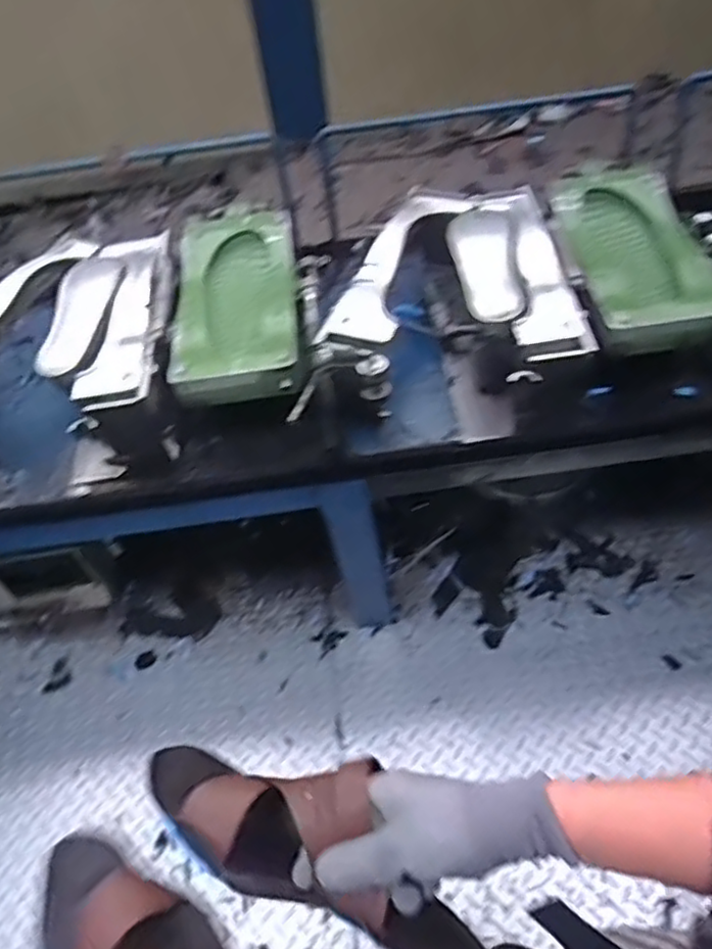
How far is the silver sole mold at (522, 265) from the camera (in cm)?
106.6
